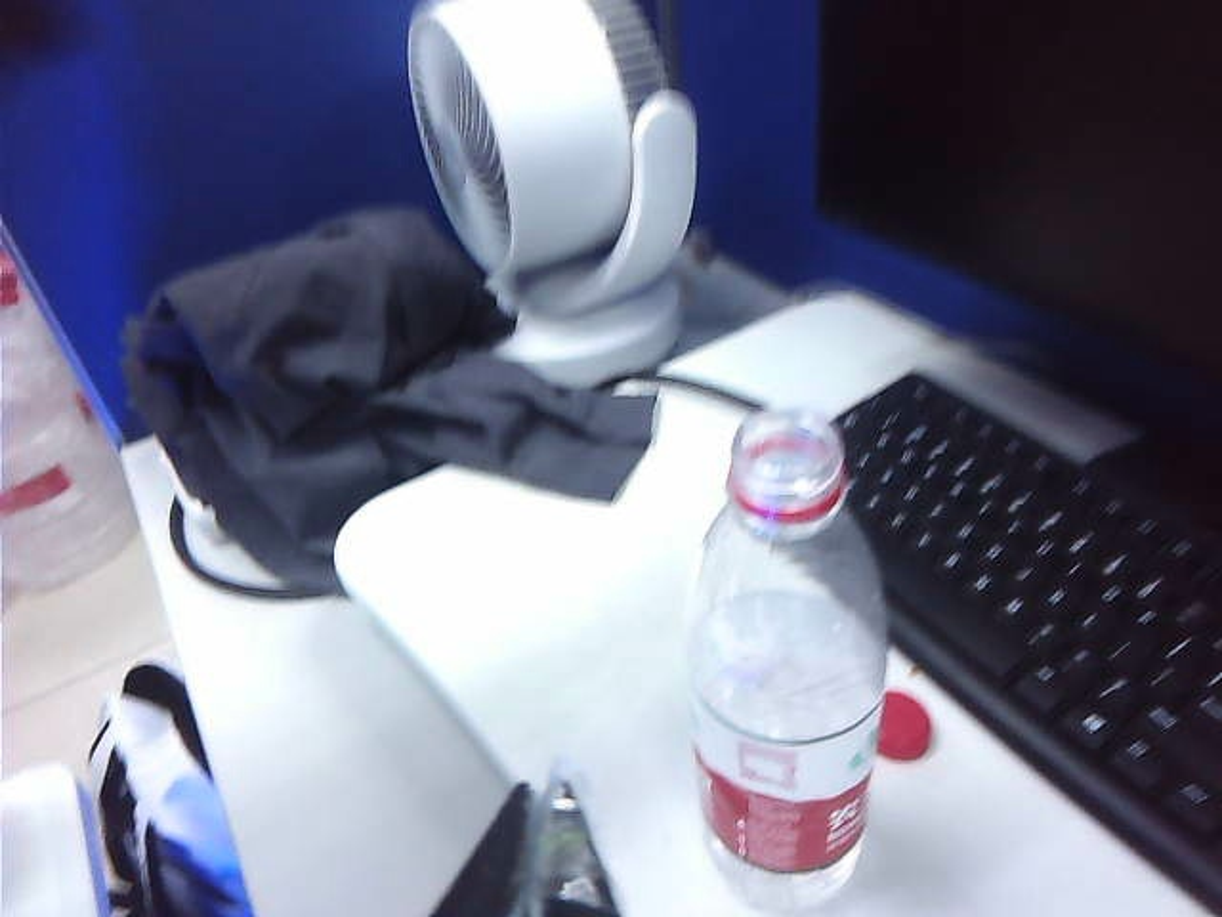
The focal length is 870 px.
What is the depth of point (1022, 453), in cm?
49.4
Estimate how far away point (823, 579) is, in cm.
24.6
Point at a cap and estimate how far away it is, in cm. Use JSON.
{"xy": [904, 726], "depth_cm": 40.3}
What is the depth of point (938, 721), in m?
0.413
